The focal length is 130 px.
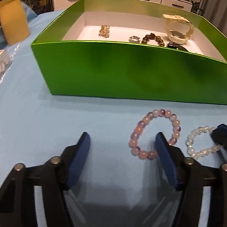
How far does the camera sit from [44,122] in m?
0.135

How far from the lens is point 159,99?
0.501 ft

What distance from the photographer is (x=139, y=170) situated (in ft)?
0.378

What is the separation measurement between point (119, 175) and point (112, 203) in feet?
0.091

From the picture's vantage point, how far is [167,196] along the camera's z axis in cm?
10.1

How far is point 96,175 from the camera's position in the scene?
0.112 m

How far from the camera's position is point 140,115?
145 millimetres

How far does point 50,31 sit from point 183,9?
2.266 metres

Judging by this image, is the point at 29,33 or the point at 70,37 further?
the point at 29,33

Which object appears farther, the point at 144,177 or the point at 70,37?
the point at 70,37

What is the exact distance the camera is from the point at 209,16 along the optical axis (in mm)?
1484

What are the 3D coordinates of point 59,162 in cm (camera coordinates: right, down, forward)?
(-3.4, 3.2, 7.6)

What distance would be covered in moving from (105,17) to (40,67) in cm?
20.5

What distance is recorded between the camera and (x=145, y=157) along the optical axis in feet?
0.396

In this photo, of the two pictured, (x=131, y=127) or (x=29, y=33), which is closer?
(x=131, y=127)

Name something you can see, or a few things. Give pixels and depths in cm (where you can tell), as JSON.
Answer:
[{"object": "green box", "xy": [144, 75], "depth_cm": 12.0}, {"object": "pink bead bracelet", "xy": [155, 134]}, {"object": "clear crystal bracelet", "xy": [200, 142]}, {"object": "yellow jar", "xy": [13, 20]}, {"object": "pale bangle", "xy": [178, 29]}]

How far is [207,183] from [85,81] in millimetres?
137

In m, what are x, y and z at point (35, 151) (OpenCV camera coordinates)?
(-0.080, 0.041, 0.118)
